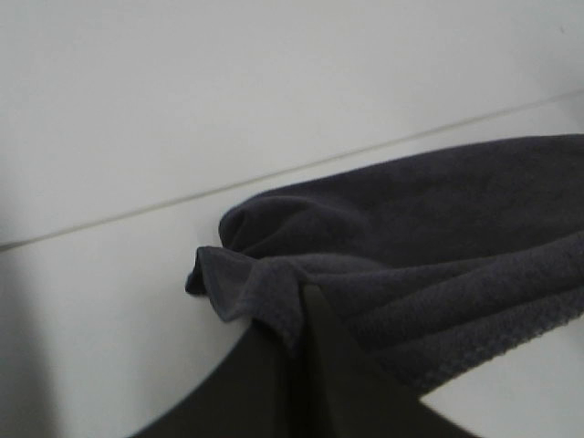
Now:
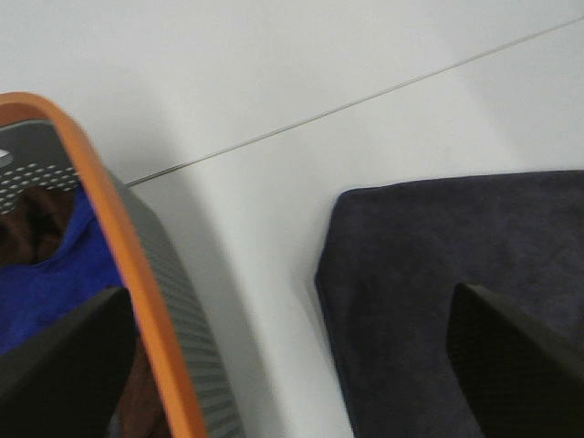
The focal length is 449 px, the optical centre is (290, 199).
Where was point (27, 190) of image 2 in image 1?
out of view
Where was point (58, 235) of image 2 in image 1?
out of view
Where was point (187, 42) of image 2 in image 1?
[64, 97]
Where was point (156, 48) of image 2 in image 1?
[19, 101]
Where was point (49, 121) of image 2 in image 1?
out of view
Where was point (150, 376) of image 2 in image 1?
out of view
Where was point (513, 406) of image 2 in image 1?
on the gripper
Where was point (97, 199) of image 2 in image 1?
out of view
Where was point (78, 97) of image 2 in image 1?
out of view
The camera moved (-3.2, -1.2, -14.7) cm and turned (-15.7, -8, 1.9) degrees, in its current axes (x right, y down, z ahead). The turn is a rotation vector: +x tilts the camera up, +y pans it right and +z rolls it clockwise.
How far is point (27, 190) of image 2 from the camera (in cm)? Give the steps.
In image 1: out of view, so can't triangulate
Depth by eye ≈ 40.2 cm
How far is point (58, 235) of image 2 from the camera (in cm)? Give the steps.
In image 1: out of view, so can't triangulate
Depth by eye ≈ 42.0 cm
